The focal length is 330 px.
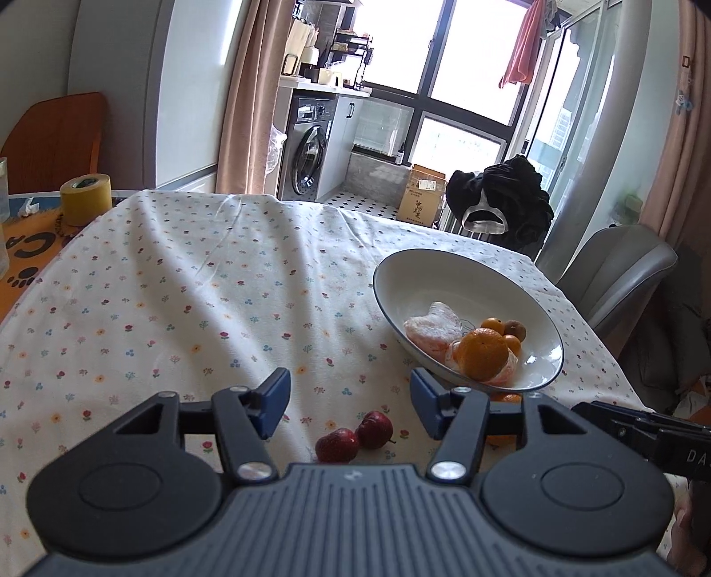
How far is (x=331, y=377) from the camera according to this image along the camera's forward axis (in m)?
0.24

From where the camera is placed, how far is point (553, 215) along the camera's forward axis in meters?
1.15

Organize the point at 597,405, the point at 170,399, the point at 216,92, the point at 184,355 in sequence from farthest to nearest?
the point at 216,92 → the point at 184,355 → the point at 597,405 → the point at 170,399

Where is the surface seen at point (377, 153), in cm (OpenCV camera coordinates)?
(22.9, -125.3, 272.5)

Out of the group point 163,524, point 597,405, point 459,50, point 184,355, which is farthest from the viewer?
point 459,50

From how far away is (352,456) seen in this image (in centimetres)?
17.6

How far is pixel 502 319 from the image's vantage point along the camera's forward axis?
34.4cm

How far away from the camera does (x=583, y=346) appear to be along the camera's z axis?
35.9 centimetres

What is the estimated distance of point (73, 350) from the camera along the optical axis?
0.19 m

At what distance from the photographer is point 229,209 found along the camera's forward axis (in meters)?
0.43

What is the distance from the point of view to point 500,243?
117.7 cm

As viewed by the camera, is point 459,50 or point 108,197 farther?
point 459,50

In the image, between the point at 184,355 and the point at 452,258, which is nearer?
the point at 184,355

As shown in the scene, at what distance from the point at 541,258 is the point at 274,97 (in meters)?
1.27

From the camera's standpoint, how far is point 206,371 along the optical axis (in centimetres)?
21.4

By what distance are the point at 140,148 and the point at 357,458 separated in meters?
0.96

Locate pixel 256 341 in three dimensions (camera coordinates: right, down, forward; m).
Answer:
(-0.076, 0.037, 0.255)

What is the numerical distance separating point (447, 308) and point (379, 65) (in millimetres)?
2797

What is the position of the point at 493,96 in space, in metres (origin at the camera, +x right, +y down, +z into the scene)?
(1.157, -1.616, 2.150)

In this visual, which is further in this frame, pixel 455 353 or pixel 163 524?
pixel 455 353

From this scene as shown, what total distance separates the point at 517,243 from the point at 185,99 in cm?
123.7

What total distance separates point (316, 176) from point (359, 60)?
46.98 inches

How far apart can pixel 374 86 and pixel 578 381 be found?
2795 mm
